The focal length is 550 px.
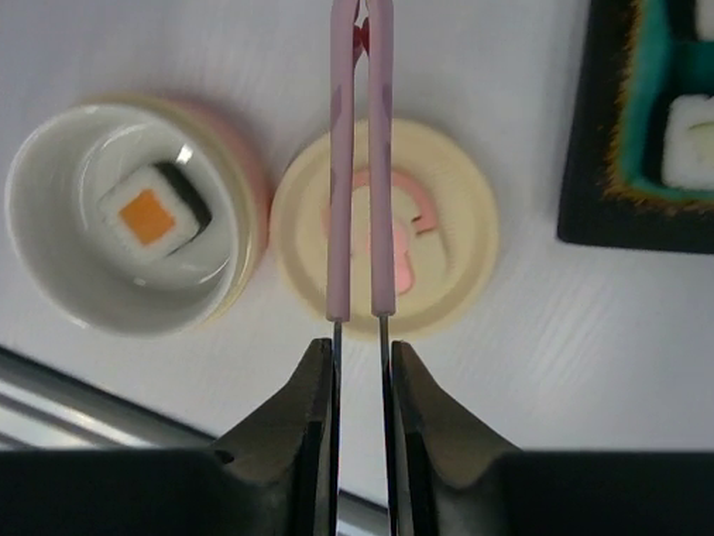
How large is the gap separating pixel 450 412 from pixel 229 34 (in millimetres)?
238

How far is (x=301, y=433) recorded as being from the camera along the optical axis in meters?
0.085

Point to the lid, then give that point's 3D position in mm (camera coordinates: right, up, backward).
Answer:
(457, 240), at (51, 14, -278)

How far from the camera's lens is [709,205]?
25.7 cm

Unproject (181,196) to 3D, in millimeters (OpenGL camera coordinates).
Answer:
(-83, 34, -265)

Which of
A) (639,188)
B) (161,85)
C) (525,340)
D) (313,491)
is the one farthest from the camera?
(525,340)

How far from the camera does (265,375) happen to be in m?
0.327

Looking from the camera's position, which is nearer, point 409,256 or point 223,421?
point 409,256

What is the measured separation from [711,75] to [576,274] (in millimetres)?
110

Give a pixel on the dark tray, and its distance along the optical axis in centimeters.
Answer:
[584, 123], 24.9 centimeters

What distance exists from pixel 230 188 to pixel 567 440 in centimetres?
23.9

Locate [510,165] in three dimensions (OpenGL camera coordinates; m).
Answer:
(0.077, 0.051, -0.277)

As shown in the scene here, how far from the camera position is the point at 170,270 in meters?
0.299

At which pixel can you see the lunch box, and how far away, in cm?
(584, 206), 26.0 cm

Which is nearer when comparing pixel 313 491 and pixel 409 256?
pixel 313 491

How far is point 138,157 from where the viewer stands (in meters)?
0.274

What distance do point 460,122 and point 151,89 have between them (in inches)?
6.16

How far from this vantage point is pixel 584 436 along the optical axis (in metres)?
0.318

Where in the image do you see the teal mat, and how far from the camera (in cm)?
(648, 65), 24.5 cm

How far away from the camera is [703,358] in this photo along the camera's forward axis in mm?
297

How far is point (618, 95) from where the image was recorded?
0.812 ft
